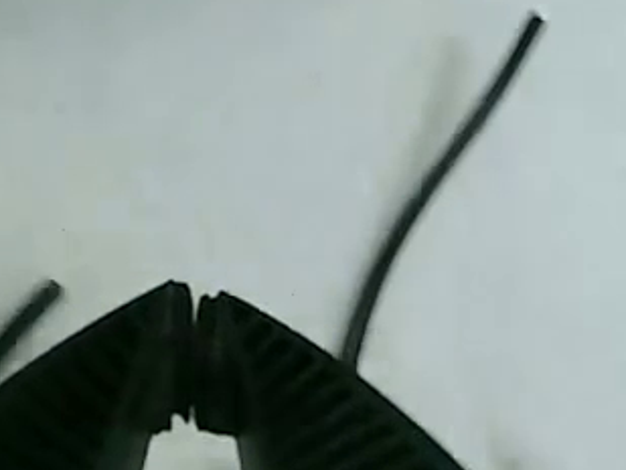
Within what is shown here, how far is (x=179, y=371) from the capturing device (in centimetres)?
12.4

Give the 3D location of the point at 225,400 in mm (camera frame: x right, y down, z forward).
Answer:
(-11, 22, 121)

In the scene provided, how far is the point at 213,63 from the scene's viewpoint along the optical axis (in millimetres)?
252

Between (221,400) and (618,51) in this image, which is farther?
(618,51)

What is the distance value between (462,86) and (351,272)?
2.52 inches

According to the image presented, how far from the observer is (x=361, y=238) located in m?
0.236

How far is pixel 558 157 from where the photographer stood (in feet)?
0.821

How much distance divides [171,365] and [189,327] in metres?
0.013

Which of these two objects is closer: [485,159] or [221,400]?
[221,400]

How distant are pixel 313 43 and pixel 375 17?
0.067 ft

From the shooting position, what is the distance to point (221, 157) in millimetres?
242

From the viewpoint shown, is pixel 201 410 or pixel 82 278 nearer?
pixel 201 410

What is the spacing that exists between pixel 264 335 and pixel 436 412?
105 mm

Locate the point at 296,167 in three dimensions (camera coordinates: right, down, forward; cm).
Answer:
(-0.4, -1.8, 24.2)

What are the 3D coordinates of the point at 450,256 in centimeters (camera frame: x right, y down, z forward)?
(3.4, 0.5, 23.6)

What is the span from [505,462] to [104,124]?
131 millimetres

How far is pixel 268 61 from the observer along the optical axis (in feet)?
0.833

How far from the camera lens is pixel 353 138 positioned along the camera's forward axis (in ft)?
0.807

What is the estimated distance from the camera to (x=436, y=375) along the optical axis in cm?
22.4

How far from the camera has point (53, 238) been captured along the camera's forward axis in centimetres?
22.9

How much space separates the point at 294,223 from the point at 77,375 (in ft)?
0.421
